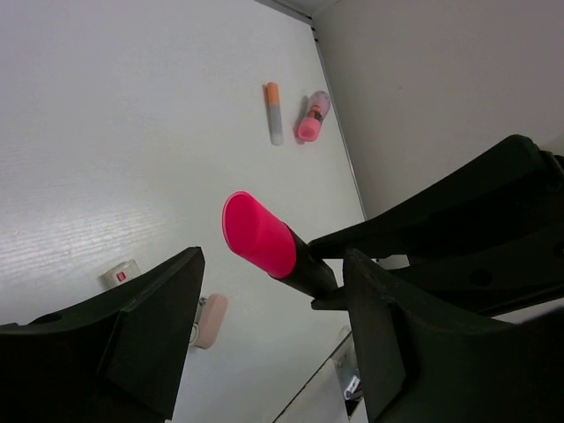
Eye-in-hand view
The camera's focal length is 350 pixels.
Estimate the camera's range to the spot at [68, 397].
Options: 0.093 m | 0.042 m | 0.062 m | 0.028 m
0.062 m
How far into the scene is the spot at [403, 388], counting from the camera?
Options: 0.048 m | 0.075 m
0.075 m
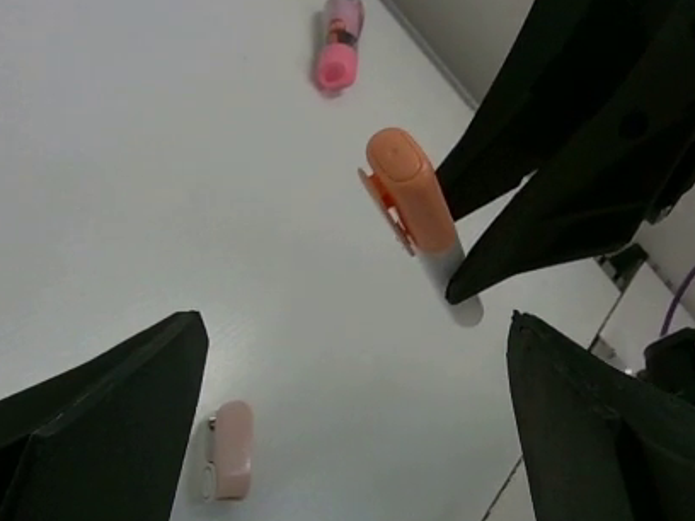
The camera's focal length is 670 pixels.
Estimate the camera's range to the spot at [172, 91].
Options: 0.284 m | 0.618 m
0.618 m
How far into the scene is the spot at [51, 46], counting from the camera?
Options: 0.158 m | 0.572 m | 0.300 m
0.572 m
